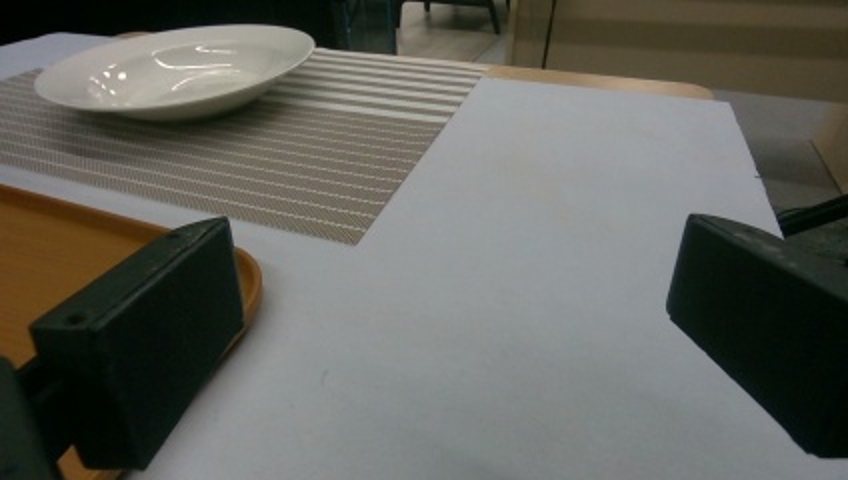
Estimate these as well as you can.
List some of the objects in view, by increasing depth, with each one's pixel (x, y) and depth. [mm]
1. orange tray: [51, 247]; 222 mm
2. striped woven placemat: [323, 153]; 301 mm
3. white plate: [209, 71]; 417 mm
4. chair: [795, 221]; 1113 mm

